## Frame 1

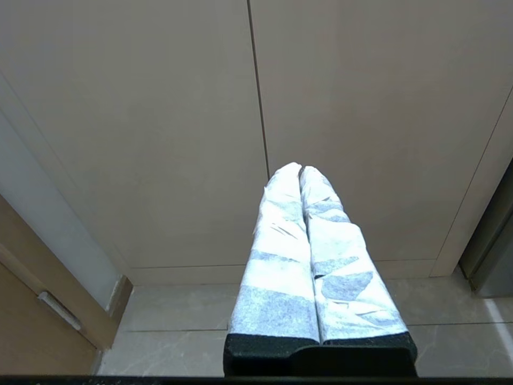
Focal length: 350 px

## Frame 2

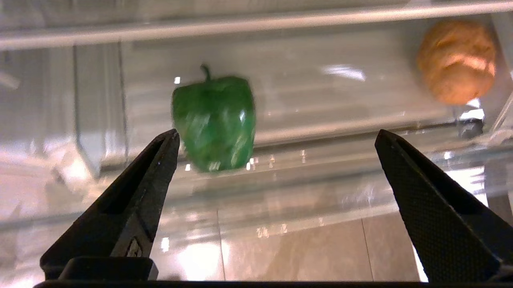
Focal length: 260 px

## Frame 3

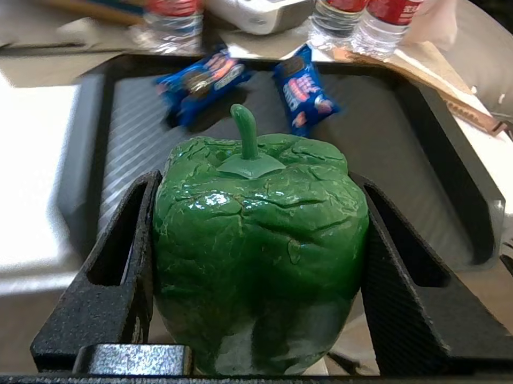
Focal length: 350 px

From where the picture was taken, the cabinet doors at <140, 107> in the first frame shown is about 663 mm away.
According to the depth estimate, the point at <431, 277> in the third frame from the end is 1041 mm from the camera.
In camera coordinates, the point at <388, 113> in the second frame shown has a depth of 320 mm.
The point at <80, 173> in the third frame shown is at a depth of 301 mm.
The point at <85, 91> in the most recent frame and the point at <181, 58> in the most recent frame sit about 129 mm from each other.
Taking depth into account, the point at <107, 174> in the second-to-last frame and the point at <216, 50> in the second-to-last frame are 193 mm apart.
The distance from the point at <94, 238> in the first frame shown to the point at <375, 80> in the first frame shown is 806 mm.
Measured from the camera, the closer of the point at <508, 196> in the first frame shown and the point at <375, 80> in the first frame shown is the point at <375, 80> in the first frame shown.
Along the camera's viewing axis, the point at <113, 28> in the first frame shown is 561 mm out.
